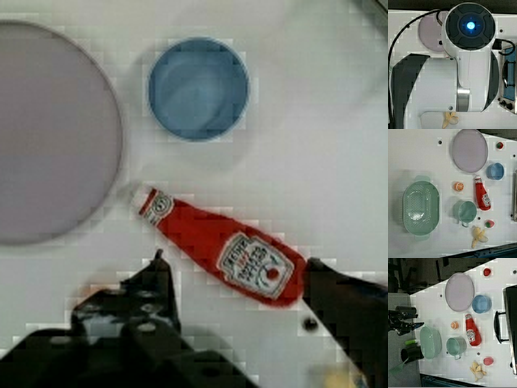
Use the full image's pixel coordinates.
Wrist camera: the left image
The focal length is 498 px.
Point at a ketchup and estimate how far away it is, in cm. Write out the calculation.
Location: (221, 245)
Opposite edges: (209, 274), (236, 220)
Apparent span = √((236 - 209)² + (274 - 220)²) = 60 px
True span ≈ 6.4 cm
Depth = focal length · true span / apparent span = 498 · 6.4 / 60 = 53.1 cm
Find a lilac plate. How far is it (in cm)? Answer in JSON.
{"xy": [9, 128], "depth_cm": 54.9}
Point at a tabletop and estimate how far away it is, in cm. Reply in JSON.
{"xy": [360, 162], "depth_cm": 57.3}
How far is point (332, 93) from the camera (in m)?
0.57
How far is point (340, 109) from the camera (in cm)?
57.4
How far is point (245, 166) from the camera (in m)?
0.57
